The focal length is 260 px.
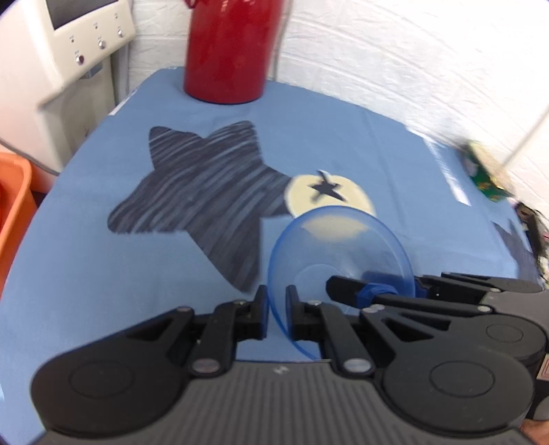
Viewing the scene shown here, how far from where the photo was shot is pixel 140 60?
38.7 centimetres

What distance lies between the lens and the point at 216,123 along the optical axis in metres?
0.316

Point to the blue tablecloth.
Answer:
[85,275]

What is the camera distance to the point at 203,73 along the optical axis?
31.6 centimetres

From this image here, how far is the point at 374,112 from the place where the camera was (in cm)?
45.8

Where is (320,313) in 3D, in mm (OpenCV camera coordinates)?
(18, 35, 94)

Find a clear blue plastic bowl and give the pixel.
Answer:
(339,252)

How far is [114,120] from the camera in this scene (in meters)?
0.281

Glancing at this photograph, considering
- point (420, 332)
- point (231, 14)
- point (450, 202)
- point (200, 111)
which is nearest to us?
point (420, 332)

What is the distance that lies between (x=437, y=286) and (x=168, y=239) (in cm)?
21.5

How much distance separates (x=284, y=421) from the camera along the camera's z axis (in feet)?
0.133

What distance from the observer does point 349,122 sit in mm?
403

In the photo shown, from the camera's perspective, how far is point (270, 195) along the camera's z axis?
0.871ft

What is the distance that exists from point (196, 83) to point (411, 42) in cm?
38.1

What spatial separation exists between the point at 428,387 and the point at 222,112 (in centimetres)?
36.6

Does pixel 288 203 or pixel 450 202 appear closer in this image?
pixel 288 203

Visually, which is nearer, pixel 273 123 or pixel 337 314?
pixel 337 314

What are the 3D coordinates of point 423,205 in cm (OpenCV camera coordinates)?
(21.4, -2.5, 32.6)

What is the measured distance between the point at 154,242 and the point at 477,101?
2.121 feet
